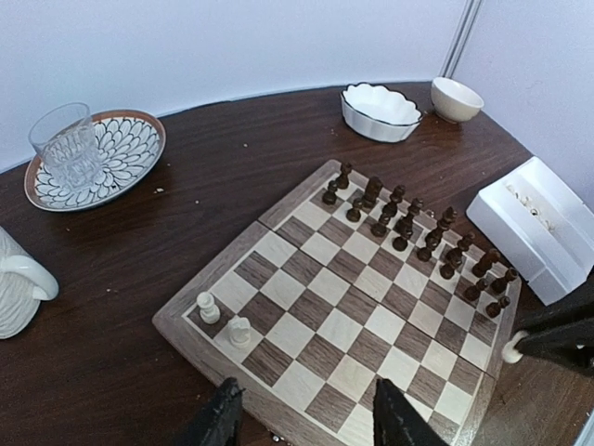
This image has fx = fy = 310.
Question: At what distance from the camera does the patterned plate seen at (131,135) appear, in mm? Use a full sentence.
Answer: The camera sees the patterned plate at a depth of 395 mm.

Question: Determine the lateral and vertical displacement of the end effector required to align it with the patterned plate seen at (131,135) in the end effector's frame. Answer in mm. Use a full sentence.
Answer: The in-plane displacement from the gripper axis to the patterned plate seen at (131,135) amounts to 260 mm left and 53 mm up.

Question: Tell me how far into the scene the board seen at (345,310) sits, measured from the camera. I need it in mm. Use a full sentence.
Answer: The range from the camera to the board is 267 mm.

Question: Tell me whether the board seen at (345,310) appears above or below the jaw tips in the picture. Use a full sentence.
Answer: In the picture, the board seen at (345,310) is above the jaw tips.

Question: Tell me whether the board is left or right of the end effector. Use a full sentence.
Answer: The side of the gripper that the board is on is the right.

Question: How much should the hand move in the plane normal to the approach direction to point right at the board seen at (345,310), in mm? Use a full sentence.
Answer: The in-plane displacement from the gripper axis to the board seen at (345,310) amounts to 32 mm right and 86 mm down.

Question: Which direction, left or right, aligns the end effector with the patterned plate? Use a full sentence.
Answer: To grasp the patterned plate, the jaws have to slide left.

